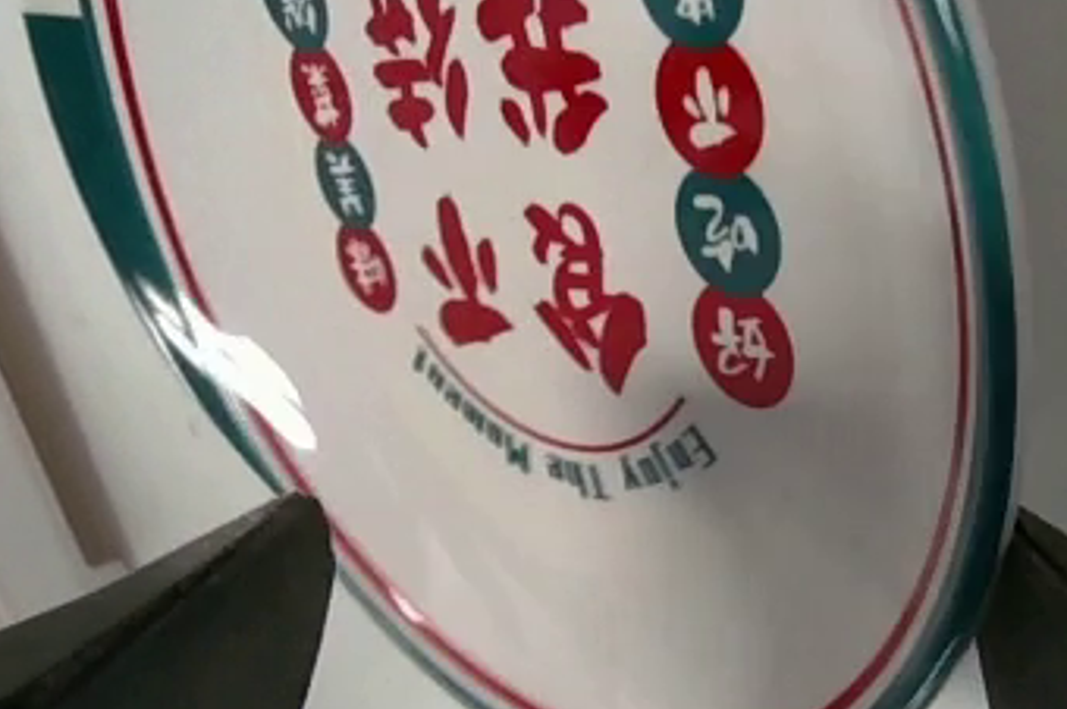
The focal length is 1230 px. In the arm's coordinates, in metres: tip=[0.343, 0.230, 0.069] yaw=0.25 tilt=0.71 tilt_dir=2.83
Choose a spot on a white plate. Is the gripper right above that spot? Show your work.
White plate: at (346, 36)
Spot straight below the gripper: (873, 354)
Error right in the picture ≈ -0.090 m
Error up in the picture ≈ 0.039 m
Picture right, in the arm's axes = (cos(yaw), sin(yaw)) = (cos(0.25), sin(0.25)) = (0.969, 0.247)
Picture up, in the arm's axes = (-sin(yaw), cos(yaw)) = (-0.247, 0.969)
Move = error right · picture right + error up · picture up = -0.090 · (0.969, 0.247) + 0.039 · (-0.247, 0.969) = (-0.097, 0.016) m
Target = tip + move = (0.343, 0.230) + (-0.097, 0.016) = (0.246, 0.246) m
Length of the move = √((-0.097)² + 0.016²) = 0.098 m
Lined up (within 0.02 m)? 0.098 ≥ 0.02, so no
